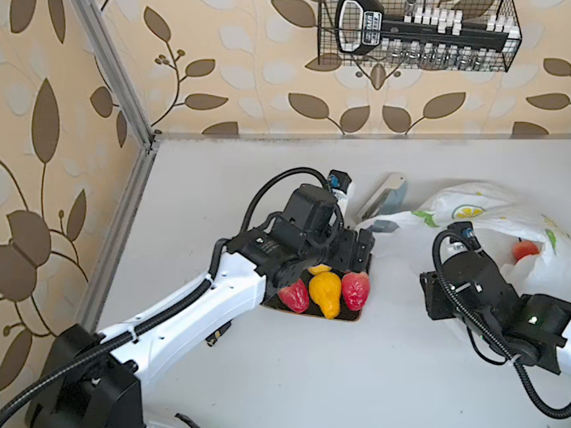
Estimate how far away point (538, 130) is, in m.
1.248
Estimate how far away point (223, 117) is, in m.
1.222
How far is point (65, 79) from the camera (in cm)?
89.9
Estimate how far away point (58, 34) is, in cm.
92.5
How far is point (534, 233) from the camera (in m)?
0.758
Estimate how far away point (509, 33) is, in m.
0.842
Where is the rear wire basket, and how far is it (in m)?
(363, 21), 0.850 m
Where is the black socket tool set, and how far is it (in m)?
(441, 36), 0.841 m
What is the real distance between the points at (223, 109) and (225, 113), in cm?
1.2
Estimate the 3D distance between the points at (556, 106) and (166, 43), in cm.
93.1
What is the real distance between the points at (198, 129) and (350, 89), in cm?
42.2
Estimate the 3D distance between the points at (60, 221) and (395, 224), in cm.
64.0
